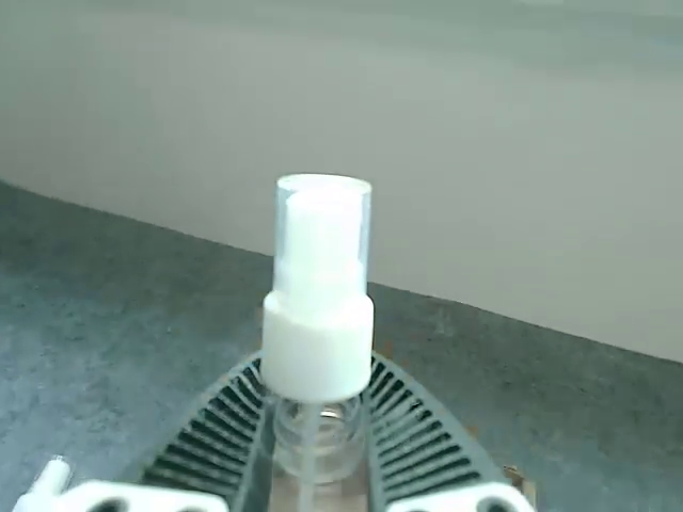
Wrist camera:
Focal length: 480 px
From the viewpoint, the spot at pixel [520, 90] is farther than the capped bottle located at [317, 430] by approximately 21 cm.
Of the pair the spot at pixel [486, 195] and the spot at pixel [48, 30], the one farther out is the spot at pixel [48, 30].
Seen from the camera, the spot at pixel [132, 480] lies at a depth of 7 cm.
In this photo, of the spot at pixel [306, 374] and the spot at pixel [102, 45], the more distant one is the spot at pixel [102, 45].
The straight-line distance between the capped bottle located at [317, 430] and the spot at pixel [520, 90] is 28 cm.
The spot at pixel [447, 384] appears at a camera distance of 35 cm.
